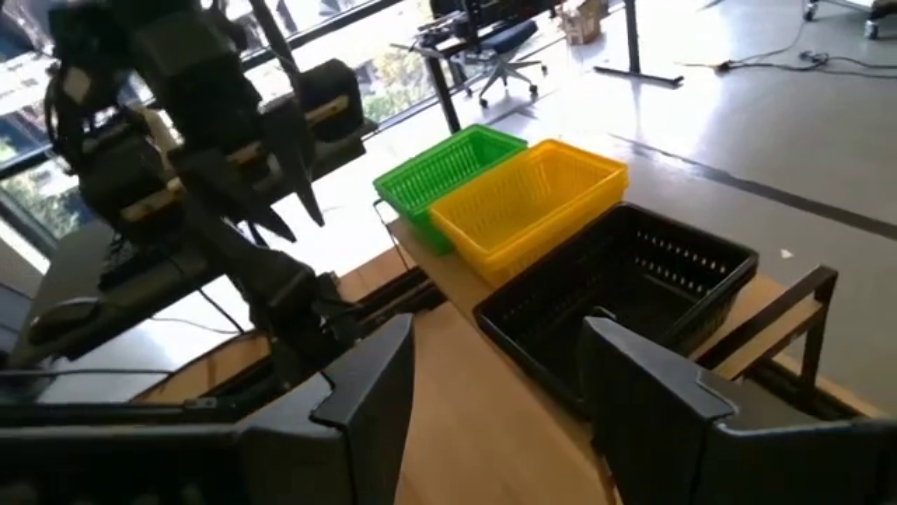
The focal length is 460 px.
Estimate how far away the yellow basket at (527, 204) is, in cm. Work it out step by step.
Physical size ≈ 16.3 cm
Opposite edges: (458, 251), (593, 154)
Apparent size = √((593 − 458)² + (251 − 154)²) = 166 px
Distance = focal length × physical size / apparent size = 460 × 16.3 / 166 = 45.2 cm
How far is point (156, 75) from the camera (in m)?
0.29
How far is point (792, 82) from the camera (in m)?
2.63
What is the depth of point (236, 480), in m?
0.03
